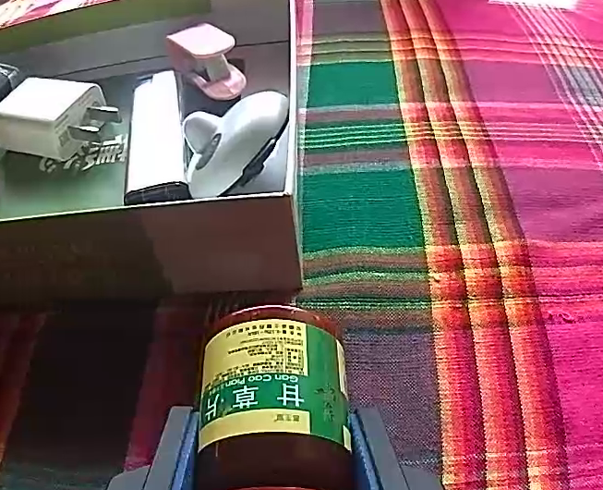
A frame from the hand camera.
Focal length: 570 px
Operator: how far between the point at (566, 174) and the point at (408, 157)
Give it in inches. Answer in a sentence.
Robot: The segment joining the point at (566, 174) and the point at (408, 157) has a length of 2.2 in.
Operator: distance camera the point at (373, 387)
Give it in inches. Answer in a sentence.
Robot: The camera is separated from the point at (373, 387) by 5.4 in.
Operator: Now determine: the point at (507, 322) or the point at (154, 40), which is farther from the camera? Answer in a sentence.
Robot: Between the point at (507, 322) and the point at (154, 40), the one lying at greater depth is the point at (154, 40).
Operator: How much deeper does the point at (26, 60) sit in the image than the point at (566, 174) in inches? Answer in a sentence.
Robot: Along the viewing axis, the point at (26, 60) lies beyond the point at (566, 174) by 2.8 in.
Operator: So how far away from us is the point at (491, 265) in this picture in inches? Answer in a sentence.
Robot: Measured from the camera, the point at (491, 265) is 6.3 in away.
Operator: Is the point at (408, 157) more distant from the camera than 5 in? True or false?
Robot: true
